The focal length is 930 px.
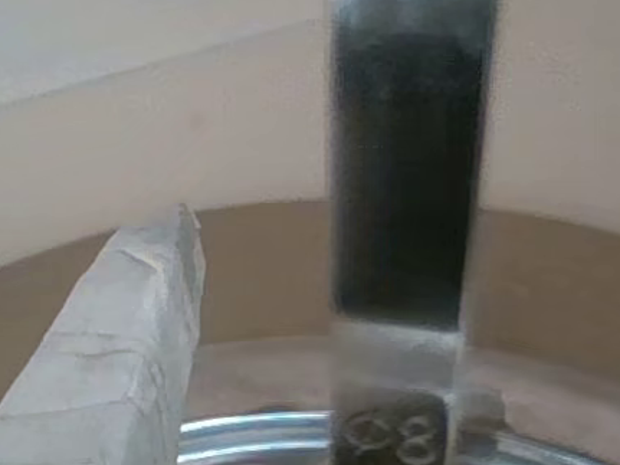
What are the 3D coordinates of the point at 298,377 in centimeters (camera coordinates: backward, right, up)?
(-15.8, -0.2, -2.5)

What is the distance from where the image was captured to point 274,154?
18.3 cm

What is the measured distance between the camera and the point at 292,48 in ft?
0.64

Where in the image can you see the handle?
[412, 101]

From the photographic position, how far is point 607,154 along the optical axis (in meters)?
0.17

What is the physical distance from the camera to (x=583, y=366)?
152mm

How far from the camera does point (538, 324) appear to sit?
0.512 ft

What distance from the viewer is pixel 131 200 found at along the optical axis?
7.25 inches

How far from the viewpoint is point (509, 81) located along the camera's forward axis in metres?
0.18

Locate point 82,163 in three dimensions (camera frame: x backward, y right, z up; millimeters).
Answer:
(-190, -44, 13)

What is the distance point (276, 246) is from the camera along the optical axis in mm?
171
